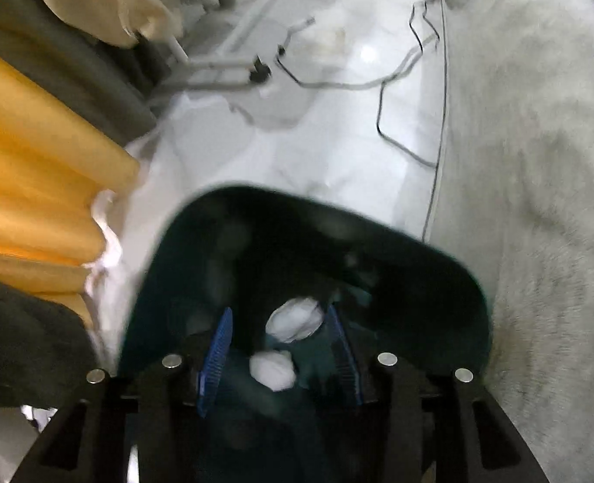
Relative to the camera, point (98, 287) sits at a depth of 0.50m.
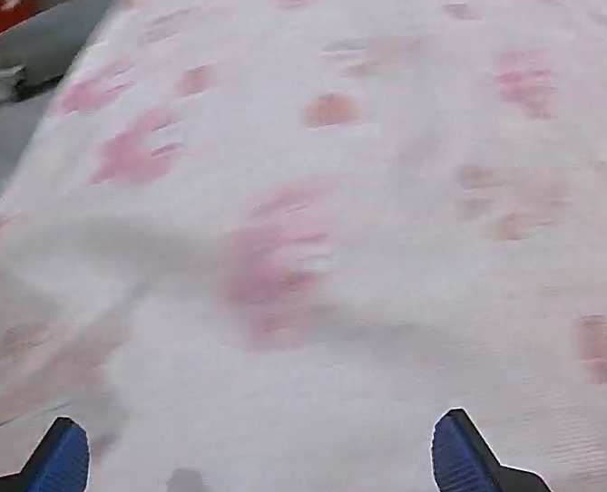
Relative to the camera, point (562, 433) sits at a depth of 0.16m.
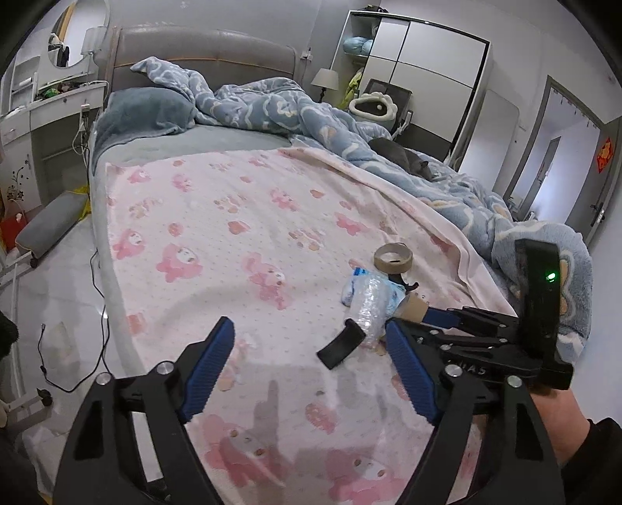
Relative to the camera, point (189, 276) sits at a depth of 0.23m.
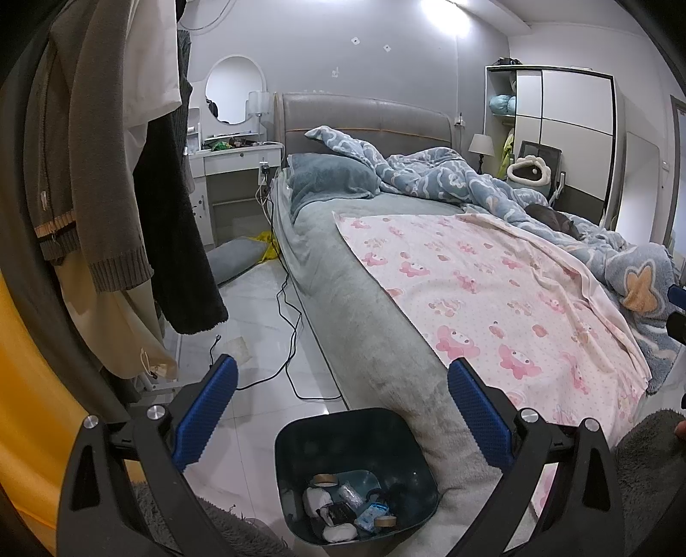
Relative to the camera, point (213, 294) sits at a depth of 0.55m.
